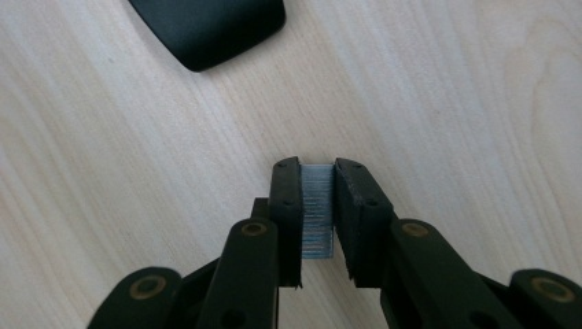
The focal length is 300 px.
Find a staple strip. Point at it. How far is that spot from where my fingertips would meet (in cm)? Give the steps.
Where the fingertips would meet: at (314, 181), depth ~ 11.2 cm
Staple strip: at (316, 211), depth ~ 9.3 cm
Ahead = object depth - fingertip depth = 9.3 - 11.2 = -1.9 cm
Right of the fingertips ~ -0.1 cm
Down from the fingertips ~ 0.8 cm
Straight-line distance = sqrt(ahead**2 + right**2 + down**2) = sqrt((-1.9)**2 + (-0.1)**2 + 0.8**2) = 2.1 cm
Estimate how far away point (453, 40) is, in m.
0.107
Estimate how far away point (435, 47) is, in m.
0.107
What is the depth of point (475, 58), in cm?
10.7
